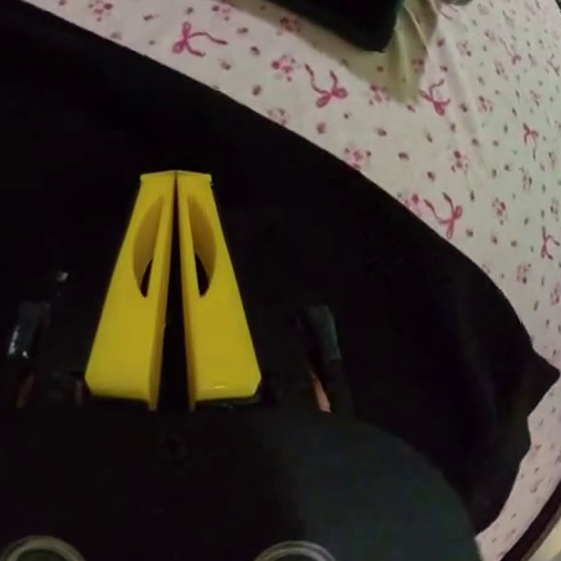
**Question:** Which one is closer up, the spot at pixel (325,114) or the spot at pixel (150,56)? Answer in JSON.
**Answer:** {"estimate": "spot at pixel (150,56)"}

